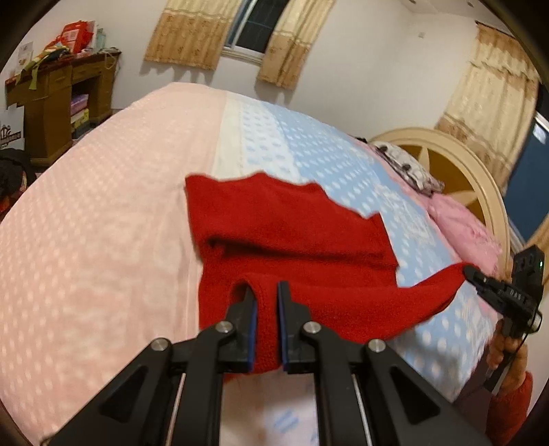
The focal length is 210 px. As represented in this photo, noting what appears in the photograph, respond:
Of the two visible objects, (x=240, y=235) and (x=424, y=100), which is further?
(x=424, y=100)

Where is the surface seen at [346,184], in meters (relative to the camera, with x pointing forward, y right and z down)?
(0.616, 0.247, -0.155)

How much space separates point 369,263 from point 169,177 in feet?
1.275

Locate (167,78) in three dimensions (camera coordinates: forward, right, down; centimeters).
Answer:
(149.9, -101.0, -156.3)

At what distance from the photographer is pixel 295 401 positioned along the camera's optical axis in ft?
0.545

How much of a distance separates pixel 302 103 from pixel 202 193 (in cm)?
221.9

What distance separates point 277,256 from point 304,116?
1342mm

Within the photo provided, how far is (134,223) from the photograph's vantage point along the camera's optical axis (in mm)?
235

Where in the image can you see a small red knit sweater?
(292,236)

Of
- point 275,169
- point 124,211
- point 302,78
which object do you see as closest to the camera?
point 124,211

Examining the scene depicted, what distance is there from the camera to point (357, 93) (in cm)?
188.7

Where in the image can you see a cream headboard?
[446,144]

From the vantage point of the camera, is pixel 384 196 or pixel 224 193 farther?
pixel 384 196

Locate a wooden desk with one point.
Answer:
(58, 100)

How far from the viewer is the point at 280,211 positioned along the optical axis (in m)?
0.335

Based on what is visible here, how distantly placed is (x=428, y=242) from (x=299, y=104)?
2017 millimetres

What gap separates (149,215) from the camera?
255mm

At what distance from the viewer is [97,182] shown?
0.820 ft

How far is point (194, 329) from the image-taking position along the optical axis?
0.187 metres

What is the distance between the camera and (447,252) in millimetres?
634
